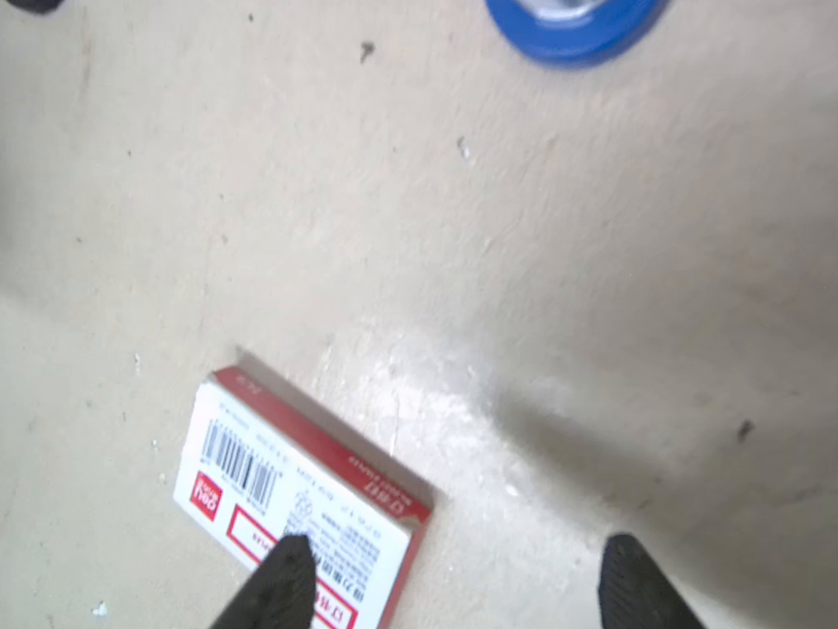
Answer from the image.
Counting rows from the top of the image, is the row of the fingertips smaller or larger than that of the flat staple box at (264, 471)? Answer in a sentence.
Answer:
The row number is larger for the fingertips.
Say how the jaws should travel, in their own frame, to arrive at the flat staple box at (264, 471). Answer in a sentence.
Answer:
Measured from the fingertips in the gripper's frame, the flat staple box at (264, 471) lies 4.8 cm left, 2.3 cm down and 4.4 cm forward.
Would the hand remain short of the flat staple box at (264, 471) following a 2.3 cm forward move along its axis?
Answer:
yep
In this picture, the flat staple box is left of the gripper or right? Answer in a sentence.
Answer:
Measured against the claw, the flat staple box lies left.
